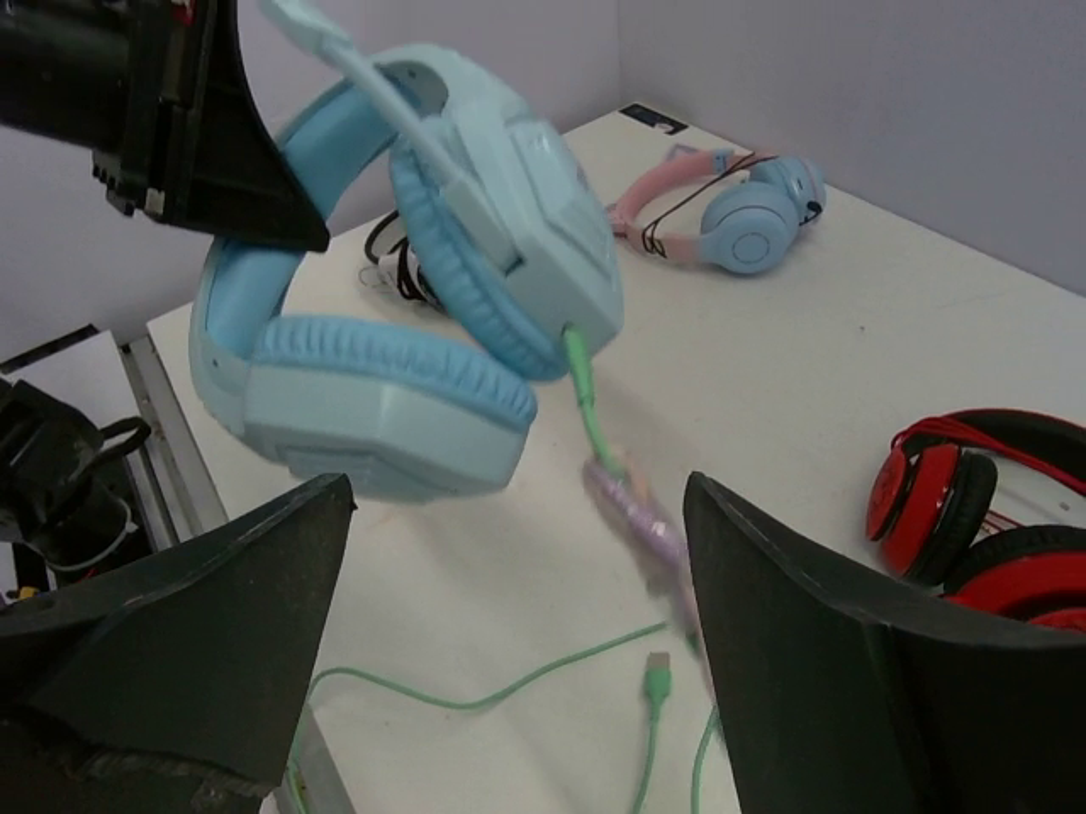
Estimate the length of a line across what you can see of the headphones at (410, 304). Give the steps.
True span ≈ 17.4 cm
Edge pixels: (367, 496), (465, 59)
Span in the image = √((465 − 367)² + (496 − 59)²) = 448 px
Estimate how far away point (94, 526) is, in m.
0.484
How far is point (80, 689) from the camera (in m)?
0.063
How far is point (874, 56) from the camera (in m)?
0.625
